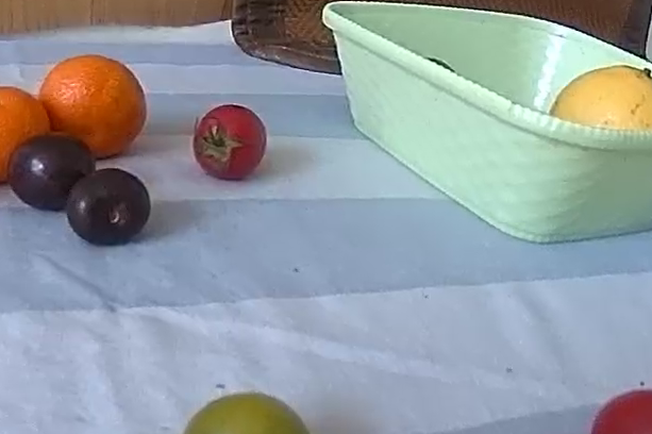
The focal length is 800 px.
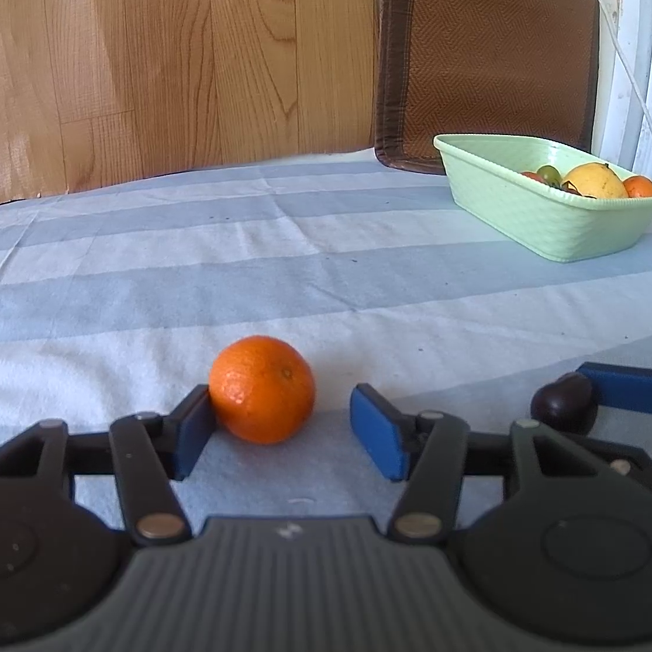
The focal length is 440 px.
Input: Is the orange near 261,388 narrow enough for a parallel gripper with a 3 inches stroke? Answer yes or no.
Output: yes
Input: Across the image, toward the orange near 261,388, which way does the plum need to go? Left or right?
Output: left
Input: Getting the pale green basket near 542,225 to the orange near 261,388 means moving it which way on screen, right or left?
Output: left
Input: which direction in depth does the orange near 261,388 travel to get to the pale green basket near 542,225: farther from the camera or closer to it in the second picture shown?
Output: farther
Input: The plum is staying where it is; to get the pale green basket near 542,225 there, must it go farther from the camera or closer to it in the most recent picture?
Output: closer
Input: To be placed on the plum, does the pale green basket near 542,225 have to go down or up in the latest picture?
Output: down
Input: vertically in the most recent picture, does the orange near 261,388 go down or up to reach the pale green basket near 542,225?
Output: up
